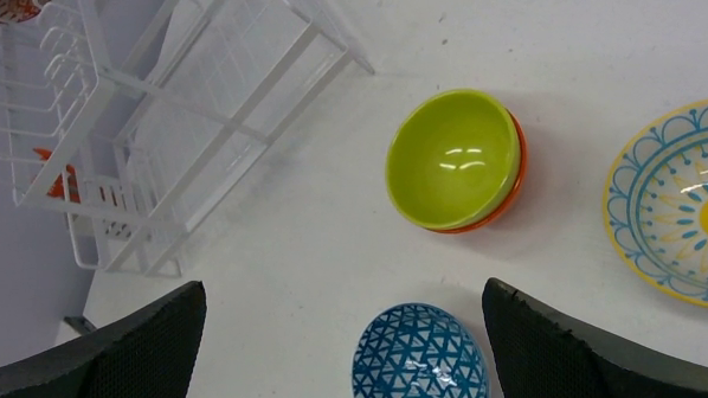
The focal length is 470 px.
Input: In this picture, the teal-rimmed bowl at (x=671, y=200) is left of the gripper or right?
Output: The teal-rimmed bowl at (x=671, y=200)? right.
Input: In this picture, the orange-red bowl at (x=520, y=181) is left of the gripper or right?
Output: The orange-red bowl at (x=520, y=181)? right.
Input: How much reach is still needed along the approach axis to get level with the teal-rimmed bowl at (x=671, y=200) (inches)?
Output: Close to 4.6in.
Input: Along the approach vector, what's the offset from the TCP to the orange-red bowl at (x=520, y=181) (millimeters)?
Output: 153mm forward.
